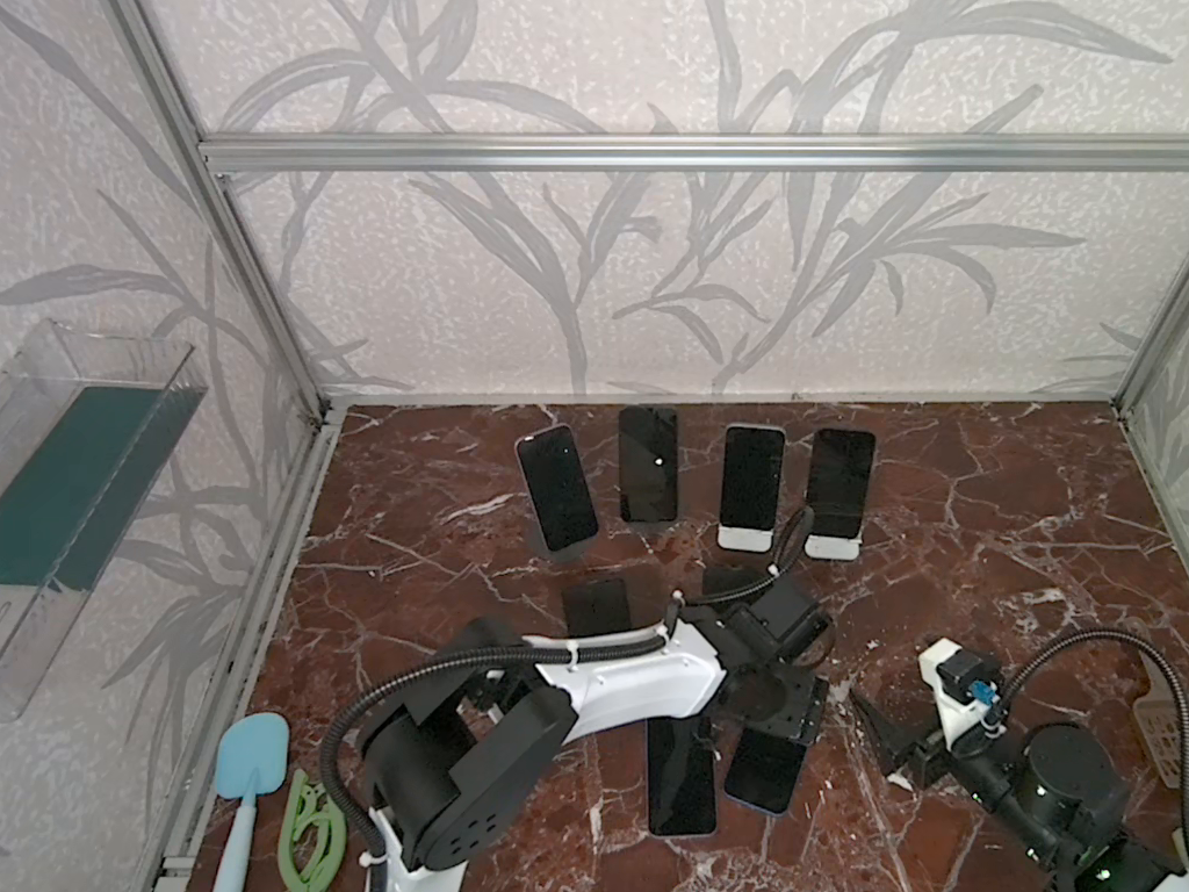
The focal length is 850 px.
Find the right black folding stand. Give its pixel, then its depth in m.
(750, 581), 0.759 m
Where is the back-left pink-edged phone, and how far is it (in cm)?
(562, 503), 102.1 cm
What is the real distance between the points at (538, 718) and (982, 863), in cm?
57.3
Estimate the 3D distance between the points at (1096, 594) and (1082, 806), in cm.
49.2
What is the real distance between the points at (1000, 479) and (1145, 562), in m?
0.204
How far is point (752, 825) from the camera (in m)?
0.866
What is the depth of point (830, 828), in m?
0.865
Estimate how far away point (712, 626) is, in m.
0.707
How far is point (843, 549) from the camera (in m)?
1.075
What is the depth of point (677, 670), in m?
0.630
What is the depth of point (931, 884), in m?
0.829
